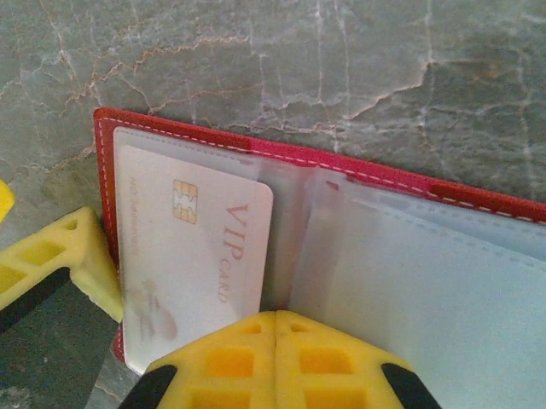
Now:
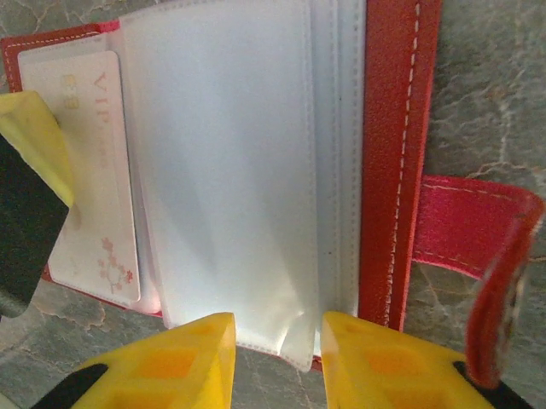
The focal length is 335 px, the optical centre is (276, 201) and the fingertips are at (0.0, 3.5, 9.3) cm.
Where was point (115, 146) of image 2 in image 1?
[247, 290]
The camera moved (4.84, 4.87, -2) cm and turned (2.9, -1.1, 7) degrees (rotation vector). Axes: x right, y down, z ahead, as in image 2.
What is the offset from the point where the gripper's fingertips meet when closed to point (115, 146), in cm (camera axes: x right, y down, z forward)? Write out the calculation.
Same point in image 1: (247, 290)
Lens distortion: small
Without the rotation = (247, 290) rotated by (-2.9, 1.1, -7) degrees = (265, 311)
Disparity in y = 311 - 146 = 165 px
Pixels from centre = 311 - 201 = 110 px
Depth = (focal length * move down - pixels from centre * move ahead) / disparity = (335 * 4.87 - 110 * (-2)) / 165 = (1631.45 - (-220)) / 165 = 1851.45 / 165 = 11.2 cm
Right of the camera = (x - centre x) * depth / focal length = (115 - 276) * 11.2 / 335 = -5.4 cm
Down from the camera = (y - centre y) * depth / focal length = (146 - 201) * 11.2 / 335 = -1.8 cm
From the fingertips = (right, down, depth) - fingertips = (-5.4, -1.8, 11.2) - (0.0, 3.5, 9.3) = (-5.4, -5.3, 1.9) cm
Is that point where the fingertips would close? no
